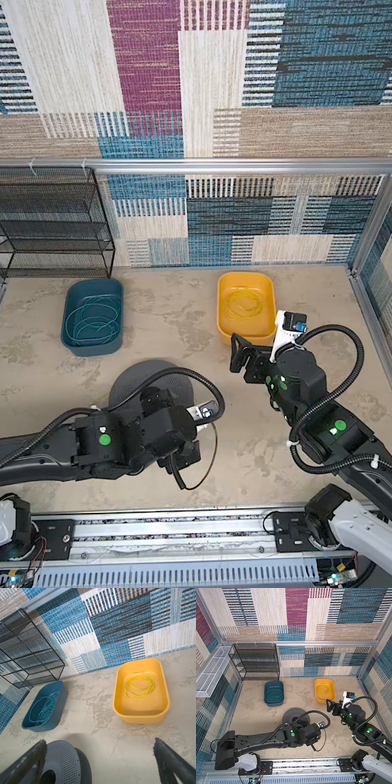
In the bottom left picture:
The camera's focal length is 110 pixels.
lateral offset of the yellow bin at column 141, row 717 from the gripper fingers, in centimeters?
Right: 11.3 cm

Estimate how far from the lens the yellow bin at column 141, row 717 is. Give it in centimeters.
30.3 cm

